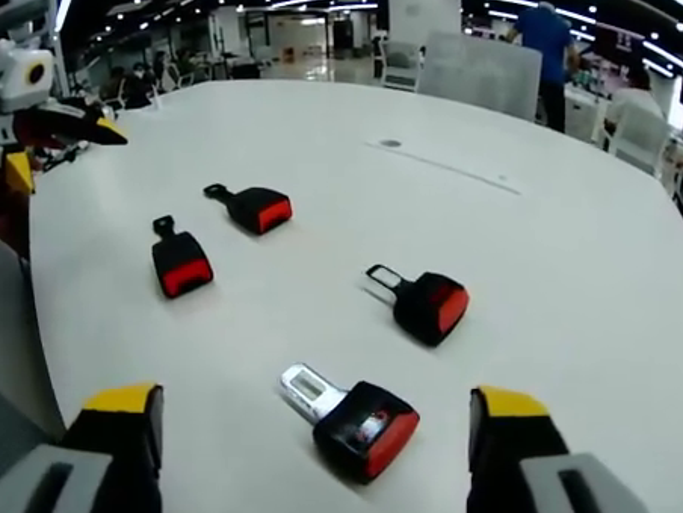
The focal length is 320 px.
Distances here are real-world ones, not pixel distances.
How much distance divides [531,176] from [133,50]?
23.557ft

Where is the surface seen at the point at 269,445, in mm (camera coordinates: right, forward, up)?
(-41, 169, -118)

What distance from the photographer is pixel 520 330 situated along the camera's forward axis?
23.9 centimetres

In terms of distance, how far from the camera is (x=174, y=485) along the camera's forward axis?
0.453 ft

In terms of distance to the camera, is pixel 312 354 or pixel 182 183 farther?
pixel 182 183

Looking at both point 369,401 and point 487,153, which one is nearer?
point 369,401

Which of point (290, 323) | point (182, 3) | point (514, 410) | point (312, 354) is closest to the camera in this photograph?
point (514, 410)

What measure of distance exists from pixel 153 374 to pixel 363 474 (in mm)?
167

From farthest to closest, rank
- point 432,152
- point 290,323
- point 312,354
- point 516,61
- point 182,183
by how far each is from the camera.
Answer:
point 516,61, point 432,152, point 182,183, point 290,323, point 312,354

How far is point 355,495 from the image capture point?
0.146 metres

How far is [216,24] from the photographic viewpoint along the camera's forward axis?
4922 mm

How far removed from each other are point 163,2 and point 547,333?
7543 mm

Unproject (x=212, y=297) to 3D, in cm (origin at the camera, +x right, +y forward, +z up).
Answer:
(-11.4, 26.5, -3.7)

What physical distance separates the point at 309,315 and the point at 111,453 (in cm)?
20.2

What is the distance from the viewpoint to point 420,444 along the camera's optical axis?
0.172 metres

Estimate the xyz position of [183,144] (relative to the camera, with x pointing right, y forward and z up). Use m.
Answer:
(-0.344, 0.613, 0.250)

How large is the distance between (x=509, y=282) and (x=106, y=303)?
0.400 m

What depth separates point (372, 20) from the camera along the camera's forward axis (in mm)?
5055

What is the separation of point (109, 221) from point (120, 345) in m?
0.250

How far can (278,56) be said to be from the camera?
218.60 inches

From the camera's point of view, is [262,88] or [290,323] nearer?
[290,323]

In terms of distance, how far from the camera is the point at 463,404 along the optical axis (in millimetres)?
191

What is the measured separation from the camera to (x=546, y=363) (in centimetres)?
21.1
